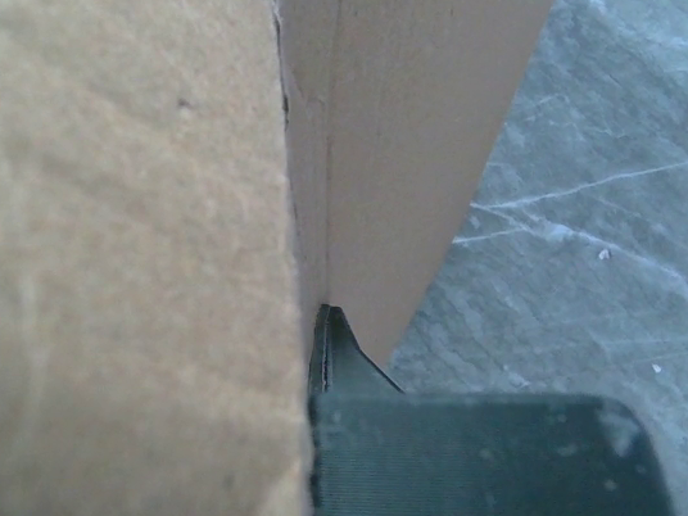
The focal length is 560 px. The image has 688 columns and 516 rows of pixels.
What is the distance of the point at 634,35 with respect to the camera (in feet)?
1.406

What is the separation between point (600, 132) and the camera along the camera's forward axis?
1.307ft

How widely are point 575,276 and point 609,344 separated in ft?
0.153

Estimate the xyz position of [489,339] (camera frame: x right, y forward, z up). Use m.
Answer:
(0.091, 0.348, -0.051)

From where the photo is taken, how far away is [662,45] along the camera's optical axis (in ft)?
1.390

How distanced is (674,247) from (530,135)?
0.397 ft

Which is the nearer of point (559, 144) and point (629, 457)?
point (629, 457)

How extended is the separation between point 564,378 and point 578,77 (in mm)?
227

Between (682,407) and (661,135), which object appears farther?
(661,135)

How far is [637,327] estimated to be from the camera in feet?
1.137

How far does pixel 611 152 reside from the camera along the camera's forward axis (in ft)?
1.287

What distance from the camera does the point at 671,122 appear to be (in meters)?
0.399

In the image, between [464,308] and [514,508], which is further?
[464,308]

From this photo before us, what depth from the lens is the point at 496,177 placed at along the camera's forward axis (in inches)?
15.30

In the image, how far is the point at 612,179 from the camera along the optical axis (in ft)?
1.260

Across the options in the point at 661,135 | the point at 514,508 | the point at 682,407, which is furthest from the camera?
the point at 661,135

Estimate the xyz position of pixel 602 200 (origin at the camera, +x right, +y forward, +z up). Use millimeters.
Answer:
(176, 379, 39)

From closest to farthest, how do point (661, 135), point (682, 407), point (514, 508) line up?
point (514, 508) → point (682, 407) → point (661, 135)

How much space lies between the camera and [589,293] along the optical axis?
35.6cm

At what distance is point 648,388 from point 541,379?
0.064 m

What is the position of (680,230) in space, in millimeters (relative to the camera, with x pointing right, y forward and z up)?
(224, 369, 18)

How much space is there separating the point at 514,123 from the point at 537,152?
0.091 ft

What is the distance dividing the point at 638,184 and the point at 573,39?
0.429 feet
